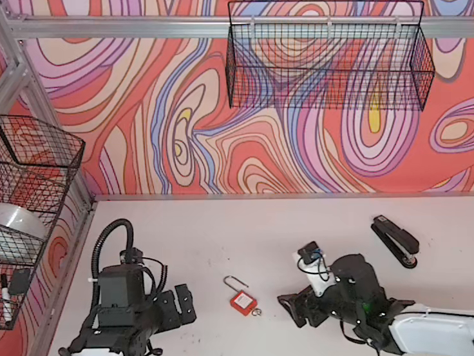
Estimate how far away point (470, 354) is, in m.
0.585
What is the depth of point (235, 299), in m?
1.013
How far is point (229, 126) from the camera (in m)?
1.125
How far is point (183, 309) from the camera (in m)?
0.799
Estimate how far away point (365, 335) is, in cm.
73.9
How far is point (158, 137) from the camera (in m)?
1.142
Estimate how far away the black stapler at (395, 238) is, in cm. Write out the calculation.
Actual size ≈ 14.8 cm
Edge pixels: (374, 216), (416, 259)
Size in the image = √((416 - 374)² + (259 - 216)²) = 60 px
Focal length ≈ 470 px
Depth = focal length · actual size / size in the image = 470 · 14.8 / 60 = 115.9 cm
